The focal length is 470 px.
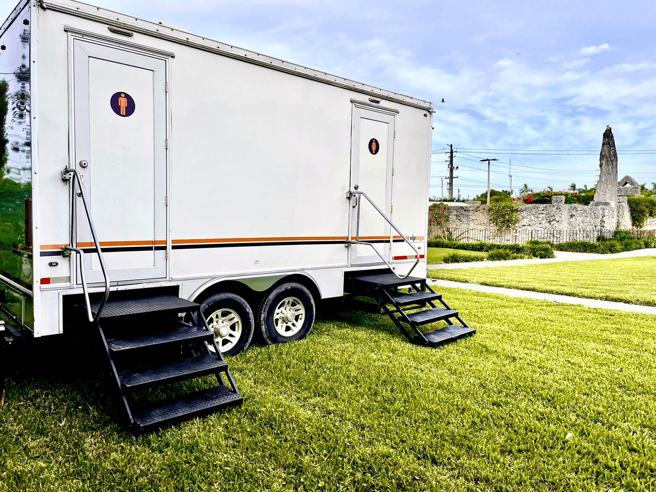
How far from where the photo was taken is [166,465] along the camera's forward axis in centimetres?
304

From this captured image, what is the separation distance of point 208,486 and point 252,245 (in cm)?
278

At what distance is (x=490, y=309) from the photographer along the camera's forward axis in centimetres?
782

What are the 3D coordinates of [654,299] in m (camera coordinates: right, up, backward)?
(5.92, -0.98, -8.59)

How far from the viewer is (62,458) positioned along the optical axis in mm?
3082

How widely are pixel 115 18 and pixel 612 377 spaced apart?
5.73 meters

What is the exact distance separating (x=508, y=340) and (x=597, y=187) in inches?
933

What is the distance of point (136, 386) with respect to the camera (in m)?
3.50

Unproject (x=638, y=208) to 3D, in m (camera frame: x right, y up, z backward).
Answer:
(17.79, 2.12, -27.11)

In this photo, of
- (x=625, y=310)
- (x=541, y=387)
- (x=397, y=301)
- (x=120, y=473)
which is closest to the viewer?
(x=120, y=473)

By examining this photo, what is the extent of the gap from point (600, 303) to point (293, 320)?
19.6 ft

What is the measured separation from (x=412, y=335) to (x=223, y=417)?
10.2 feet

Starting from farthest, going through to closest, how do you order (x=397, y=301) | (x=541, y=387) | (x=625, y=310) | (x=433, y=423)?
(x=625, y=310)
(x=397, y=301)
(x=541, y=387)
(x=433, y=423)

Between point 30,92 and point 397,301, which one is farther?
point 397,301

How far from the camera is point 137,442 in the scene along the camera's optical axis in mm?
3289

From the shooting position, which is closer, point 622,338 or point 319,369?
point 319,369

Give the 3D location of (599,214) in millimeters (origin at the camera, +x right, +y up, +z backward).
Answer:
(13585, 1571, -23734)

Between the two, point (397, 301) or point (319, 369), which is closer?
point (319, 369)

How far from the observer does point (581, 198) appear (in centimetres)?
3094

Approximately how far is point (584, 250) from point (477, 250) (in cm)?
442

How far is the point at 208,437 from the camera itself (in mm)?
3369

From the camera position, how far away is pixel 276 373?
4629 millimetres

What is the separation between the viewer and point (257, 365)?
4836 mm
